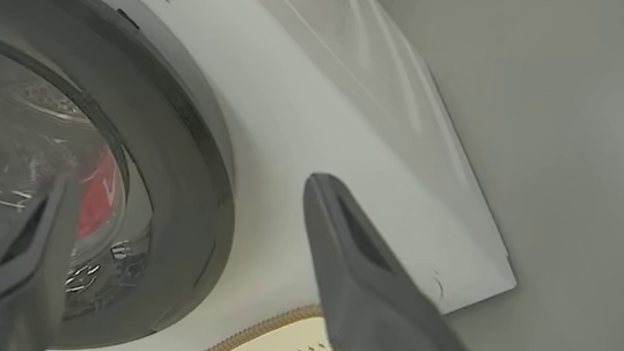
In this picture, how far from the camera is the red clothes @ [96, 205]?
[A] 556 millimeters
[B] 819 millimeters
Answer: A
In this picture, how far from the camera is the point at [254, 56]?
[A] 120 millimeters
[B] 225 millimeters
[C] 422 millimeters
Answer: C
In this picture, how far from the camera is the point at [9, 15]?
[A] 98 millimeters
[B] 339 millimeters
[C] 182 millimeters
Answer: B
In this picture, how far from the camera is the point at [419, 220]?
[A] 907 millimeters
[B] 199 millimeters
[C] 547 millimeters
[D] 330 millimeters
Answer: C
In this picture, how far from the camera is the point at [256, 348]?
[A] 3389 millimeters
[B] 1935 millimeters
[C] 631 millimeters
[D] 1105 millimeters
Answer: C
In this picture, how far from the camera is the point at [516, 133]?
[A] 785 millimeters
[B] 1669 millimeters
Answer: A
